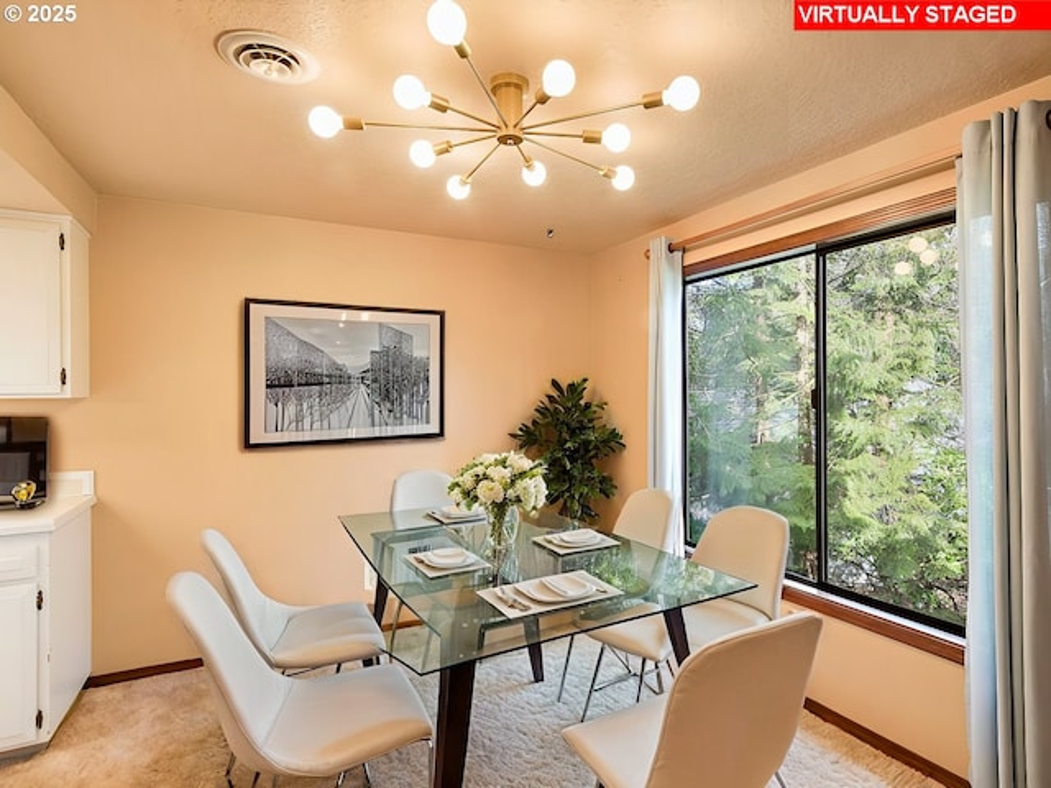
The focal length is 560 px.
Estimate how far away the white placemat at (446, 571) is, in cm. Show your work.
Opposite edges: (404, 558), (488, 564)
Physical size ~ 32.9 cm
Apparent size = sqrt((488 - 404)**2 + (564 - 558)**2) = 84 px
Depth = focal length * physical size / apparent size = 560 * 32.9 / 84 = 219.3 cm
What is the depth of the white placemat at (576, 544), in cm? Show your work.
Opposite edges: (532, 539), (619, 543)
Physical size ~ 39.1 cm
Apparent size = sqrt((619 - 532)**2 + (543 - 539)**2) = 87 px
Depth = focal length * physical size / apparent size = 560 * 39.1 / 87 = 251.7 cm
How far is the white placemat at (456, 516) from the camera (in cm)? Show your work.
Opposite edges: (427, 515), (486, 515)
Physical size ~ 30.8 cm
Apparent size = 486 - 427 = 59 px
Depth = focal length * physical size / apparent size = 560 * 30.8 / 59 = 292.3 cm
